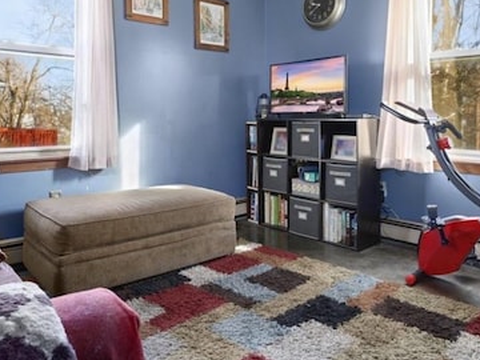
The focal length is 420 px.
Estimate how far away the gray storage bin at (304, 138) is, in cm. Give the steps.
Opposite edges: (306, 121), (306, 158)
True size ~ 31.0 cm
Apparent size = 158 - 121 = 37 px
Distance from the camera = focal length * true size / apparent size = 420 * 31.0 / 37 = 351.9 cm
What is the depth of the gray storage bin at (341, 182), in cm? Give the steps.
Opposite edges: (341, 164), (341, 203)
True size ~ 30.3 cm
Apparent size = 203 - 164 = 39 px
Distance from the camera = focal length * true size / apparent size = 420 * 30.3 / 39 = 326.3 cm
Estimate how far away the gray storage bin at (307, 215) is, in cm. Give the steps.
Opposite edges: (305, 199), (305, 237)
True size ~ 31.2 cm
Apparent size = 237 - 199 = 38 px
Distance from the camera = focal length * true size / apparent size = 420 * 31.2 / 38 = 344.8 cm
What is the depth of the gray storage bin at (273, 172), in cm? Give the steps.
Opposite edges: (275, 157), (275, 191)
True size ~ 30.9 cm
Apparent size = 191 - 157 = 34 px
Distance from the camera = focal length * true size / apparent size = 420 * 30.9 / 34 = 381.7 cm
